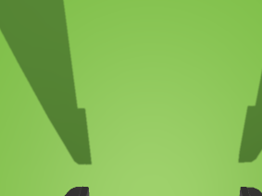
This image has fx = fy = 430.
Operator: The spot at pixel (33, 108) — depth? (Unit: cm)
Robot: 11.2 centimetres
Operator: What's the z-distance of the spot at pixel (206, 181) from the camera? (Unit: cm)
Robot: 11.9 centimetres
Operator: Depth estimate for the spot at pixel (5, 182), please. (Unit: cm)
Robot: 12.3 centimetres
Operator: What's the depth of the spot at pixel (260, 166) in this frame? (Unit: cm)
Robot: 11.6 centimetres
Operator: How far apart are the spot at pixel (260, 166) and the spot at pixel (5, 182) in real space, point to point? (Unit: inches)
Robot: 2.8 inches
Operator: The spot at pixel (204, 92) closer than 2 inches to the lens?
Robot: no
